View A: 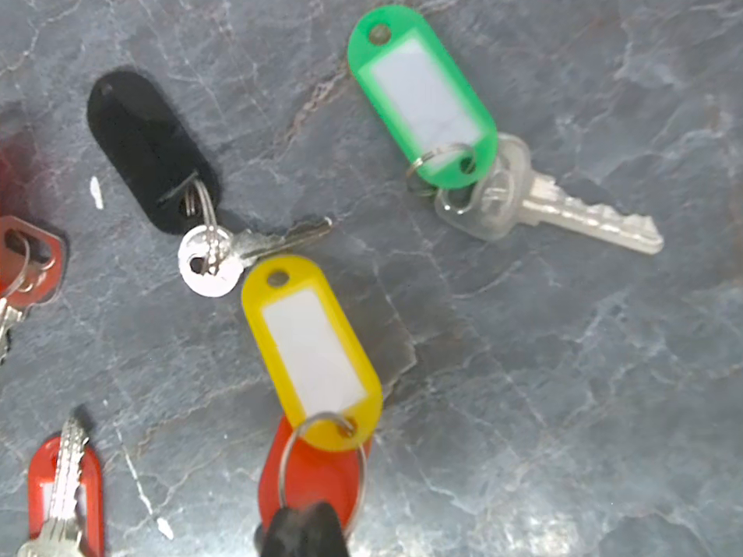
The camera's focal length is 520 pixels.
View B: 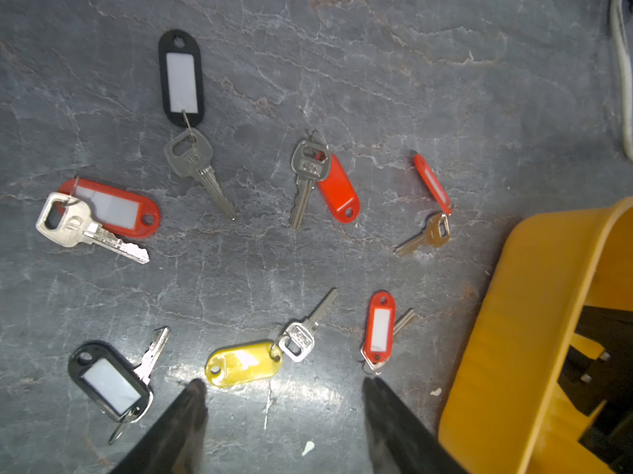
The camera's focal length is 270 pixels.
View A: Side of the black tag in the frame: left.
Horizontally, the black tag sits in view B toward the left.
